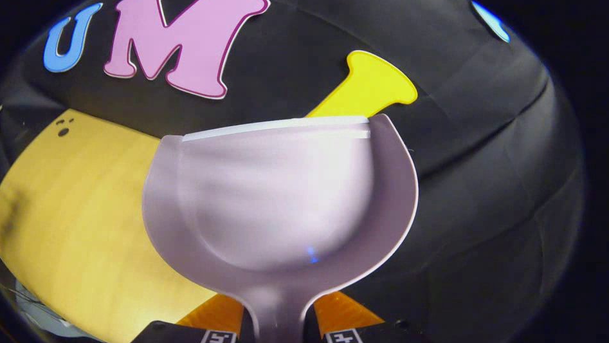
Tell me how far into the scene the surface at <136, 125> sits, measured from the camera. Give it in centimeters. 43.7cm
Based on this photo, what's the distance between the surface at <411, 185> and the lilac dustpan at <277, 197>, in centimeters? 10.2cm
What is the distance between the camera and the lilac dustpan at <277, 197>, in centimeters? 15.9cm
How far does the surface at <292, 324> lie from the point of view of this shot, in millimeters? 78mm
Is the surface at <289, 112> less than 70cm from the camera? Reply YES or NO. YES
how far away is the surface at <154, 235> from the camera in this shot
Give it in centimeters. 10.8cm
